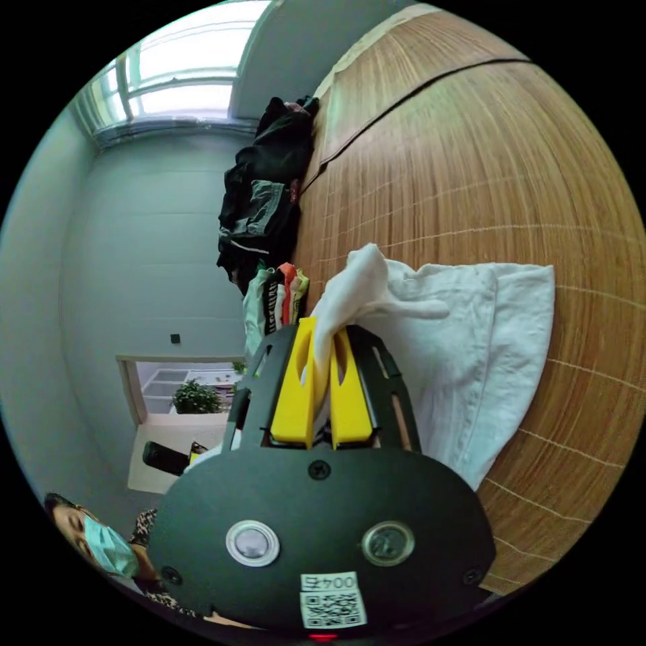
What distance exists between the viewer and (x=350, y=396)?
0.073 meters

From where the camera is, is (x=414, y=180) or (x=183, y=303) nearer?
(x=414, y=180)

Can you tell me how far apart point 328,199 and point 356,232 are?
0.683 ft

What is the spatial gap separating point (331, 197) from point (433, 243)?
0.373m

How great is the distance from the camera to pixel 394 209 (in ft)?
0.860

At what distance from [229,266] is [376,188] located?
104.2cm

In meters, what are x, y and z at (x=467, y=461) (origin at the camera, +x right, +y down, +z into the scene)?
(0.155, 0.144, 0.138)

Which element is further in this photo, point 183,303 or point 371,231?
point 183,303

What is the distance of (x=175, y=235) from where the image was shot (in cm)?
149.3

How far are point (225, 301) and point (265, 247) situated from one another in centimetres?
142.8

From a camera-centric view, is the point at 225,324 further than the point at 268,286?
Yes

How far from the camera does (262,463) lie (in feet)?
0.148

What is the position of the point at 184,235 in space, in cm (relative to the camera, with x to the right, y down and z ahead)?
(-153.6, -101.3, 153.4)

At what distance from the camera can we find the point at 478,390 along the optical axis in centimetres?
15.2

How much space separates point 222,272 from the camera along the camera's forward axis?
182.6 cm

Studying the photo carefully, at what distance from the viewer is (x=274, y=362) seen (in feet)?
0.281

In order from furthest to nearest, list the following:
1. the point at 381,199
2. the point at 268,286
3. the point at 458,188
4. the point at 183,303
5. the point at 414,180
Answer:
the point at 183,303 → the point at 268,286 → the point at 381,199 → the point at 414,180 → the point at 458,188

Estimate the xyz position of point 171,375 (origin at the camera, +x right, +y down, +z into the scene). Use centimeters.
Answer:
(-412.9, 122.3, 390.4)

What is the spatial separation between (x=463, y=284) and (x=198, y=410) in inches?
133.01

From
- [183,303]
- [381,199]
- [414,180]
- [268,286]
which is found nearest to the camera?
[414,180]

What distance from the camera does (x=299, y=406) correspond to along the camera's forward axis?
0.069 meters

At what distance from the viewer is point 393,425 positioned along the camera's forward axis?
2.44 inches

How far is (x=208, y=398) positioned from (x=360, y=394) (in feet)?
11.296
